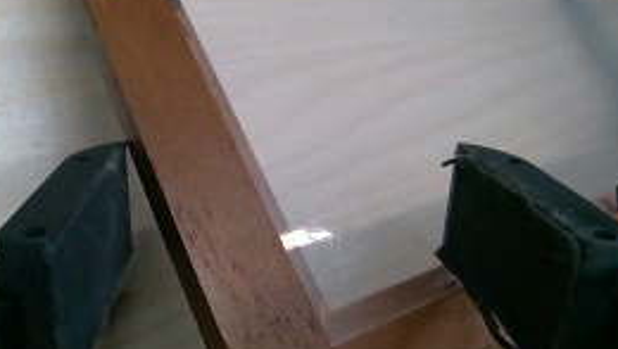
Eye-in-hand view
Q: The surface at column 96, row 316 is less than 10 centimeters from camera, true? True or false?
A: True.
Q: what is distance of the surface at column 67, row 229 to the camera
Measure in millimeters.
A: Depth: 65 millimeters.
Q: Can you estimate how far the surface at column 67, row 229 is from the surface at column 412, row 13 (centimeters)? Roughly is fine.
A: Just about 17 centimeters.
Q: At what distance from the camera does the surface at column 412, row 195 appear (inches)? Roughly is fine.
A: 7 inches, roughly.
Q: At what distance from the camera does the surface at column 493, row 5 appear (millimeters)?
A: It's roughly 237 millimeters from the lens.
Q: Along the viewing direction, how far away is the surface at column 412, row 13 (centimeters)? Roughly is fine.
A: It's about 20 centimeters away.
